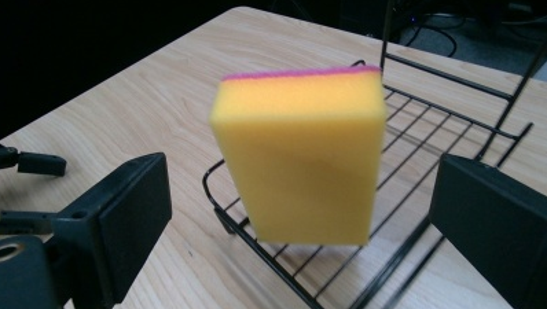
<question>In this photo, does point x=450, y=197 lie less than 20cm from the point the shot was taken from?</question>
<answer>Yes</answer>
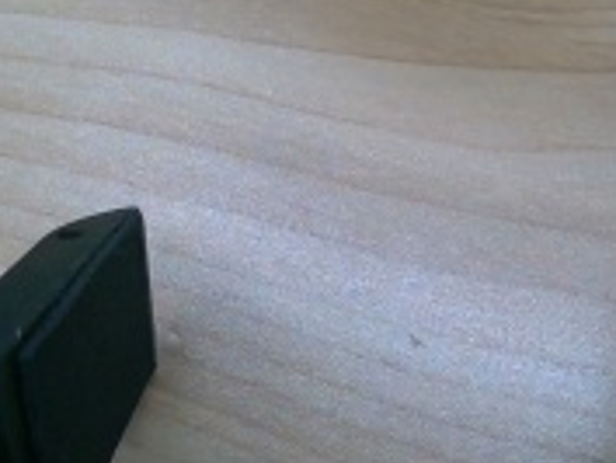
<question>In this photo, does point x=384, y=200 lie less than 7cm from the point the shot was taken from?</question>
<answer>No</answer>
